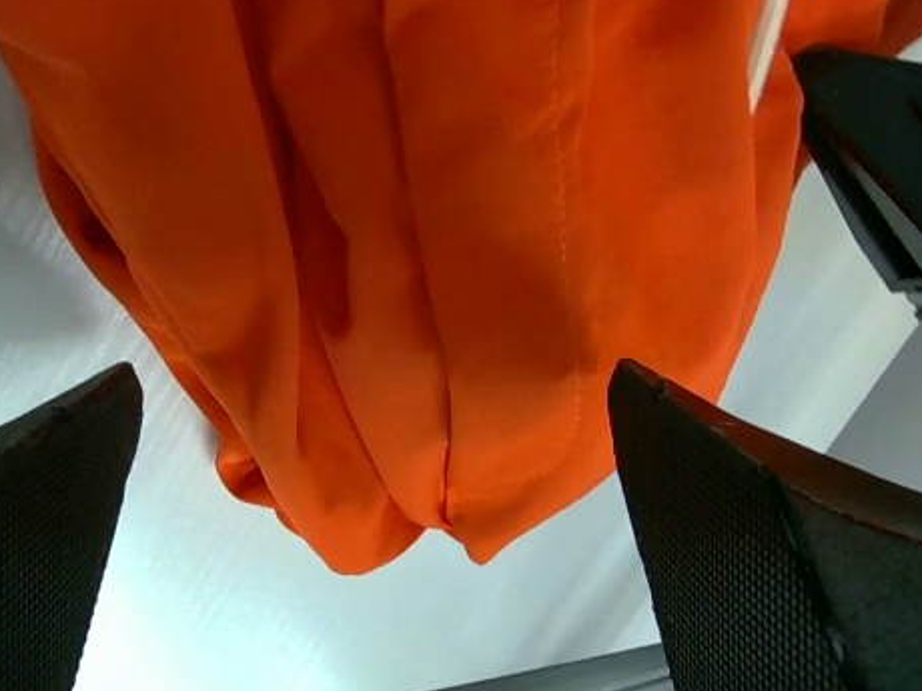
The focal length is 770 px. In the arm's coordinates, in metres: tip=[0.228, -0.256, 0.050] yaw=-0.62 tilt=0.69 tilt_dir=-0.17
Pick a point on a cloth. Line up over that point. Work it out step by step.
Cloth: pixel (401, 139)
Going straight down, the gripper lands at: (343, 348)
Offset right in the picture ≈ 0.014 m
Offset up in the picture ≈ 0.042 m
Picture right, in the arm's axes = (cos(yaw), sin(yaw)) = (cos(-0.62), sin(-0.62)) = (0.814, -0.581)
Picture up, in the arm's axes = (-sin(yaw), cos(yaw)) = (0.581, 0.814)
Move = offset right * picture right + offset up * picture up = 0.014 * (0.814, -0.581) + 0.042 * (0.581, 0.814) = (0.036, 0.026) m
Target = tip + move = (0.228, -0.256) + (0.036, 0.026) = (0.264, -0.230) m
Length of the move = sqrt(0.036^2 + 0.026^2) = 0.044 m
Lined up already (within 0.02 m)? 0.044 >= 0.02, so no
